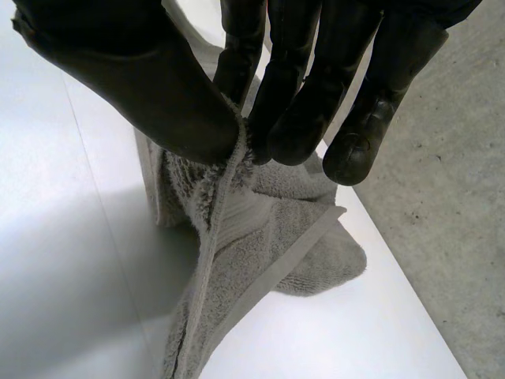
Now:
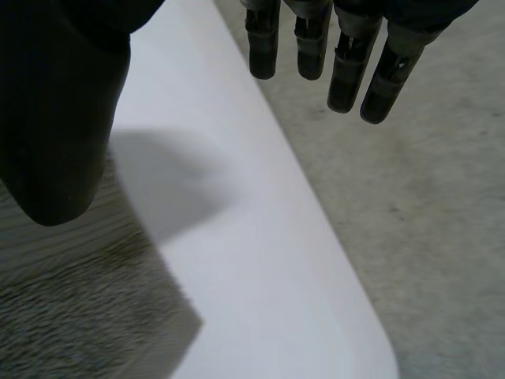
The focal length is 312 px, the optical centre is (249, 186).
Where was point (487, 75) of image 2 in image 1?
out of view
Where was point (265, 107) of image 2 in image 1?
[364, 213]
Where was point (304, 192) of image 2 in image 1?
[405, 291]
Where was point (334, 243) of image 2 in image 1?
[439, 342]
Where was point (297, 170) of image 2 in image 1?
[397, 269]
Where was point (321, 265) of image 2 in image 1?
[428, 368]
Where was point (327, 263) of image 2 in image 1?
[435, 365]
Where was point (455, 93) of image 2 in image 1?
out of view
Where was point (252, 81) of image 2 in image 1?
[351, 191]
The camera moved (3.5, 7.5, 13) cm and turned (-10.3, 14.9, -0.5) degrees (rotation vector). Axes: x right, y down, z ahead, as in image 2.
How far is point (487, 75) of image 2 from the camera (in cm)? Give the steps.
In image 1: out of view, so can't triangulate
Depth by eye ≈ 42.6 cm
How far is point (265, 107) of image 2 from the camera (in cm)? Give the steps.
In image 1: (364, 213)
Lens distortion: small
Without the rotation = (364, 213) rotated by (10.3, -14.9, 0.5) degrees = (278, 157)
Shift in y = 157 − 107 = 50 px
Pixels from centre = 157 − 186 = -29 px
Depth = (focal length × move down − pixels from centre × move ahead) ÷ shift = (312 × 7.5 − (-29) × 13) ÷ 50 = (2340 − (-377)) ÷ 50 = 2717 ÷ 50 = 54.3 cm
